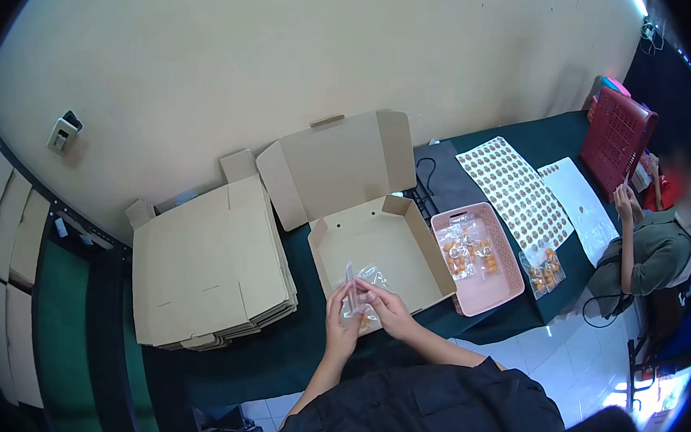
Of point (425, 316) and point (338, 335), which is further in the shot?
point (425, 316)

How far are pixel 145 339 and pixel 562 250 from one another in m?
1.344

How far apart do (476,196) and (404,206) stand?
0.268m

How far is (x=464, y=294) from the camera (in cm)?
66.1

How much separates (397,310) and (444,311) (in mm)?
340

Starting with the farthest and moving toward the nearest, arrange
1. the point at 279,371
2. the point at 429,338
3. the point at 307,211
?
the point at 307,211, the point at 279,371, the point at 429,338

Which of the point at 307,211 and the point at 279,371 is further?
the point at 307,211

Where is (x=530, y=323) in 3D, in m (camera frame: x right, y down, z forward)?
(0.616, 0.353, 0.597)

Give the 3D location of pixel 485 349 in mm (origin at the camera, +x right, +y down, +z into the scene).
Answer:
(860, 816, 1184)

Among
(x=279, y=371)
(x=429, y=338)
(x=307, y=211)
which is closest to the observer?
(x=429, y=338)

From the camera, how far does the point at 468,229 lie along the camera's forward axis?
0.742 m

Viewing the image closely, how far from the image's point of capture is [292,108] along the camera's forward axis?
0.672 meters

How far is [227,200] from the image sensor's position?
24.51 inches

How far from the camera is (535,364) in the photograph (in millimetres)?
1020

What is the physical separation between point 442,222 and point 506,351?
1.133 meters

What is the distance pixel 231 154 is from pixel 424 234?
0.605m

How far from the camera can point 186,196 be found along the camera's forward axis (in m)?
0.681

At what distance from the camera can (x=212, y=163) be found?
0.643 m

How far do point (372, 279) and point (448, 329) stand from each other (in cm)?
29.3

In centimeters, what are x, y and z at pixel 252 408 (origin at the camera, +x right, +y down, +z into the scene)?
(-56.8, 117.5, 109.7)

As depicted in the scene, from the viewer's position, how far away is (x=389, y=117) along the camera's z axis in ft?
2.318

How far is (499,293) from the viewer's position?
65.6 cm
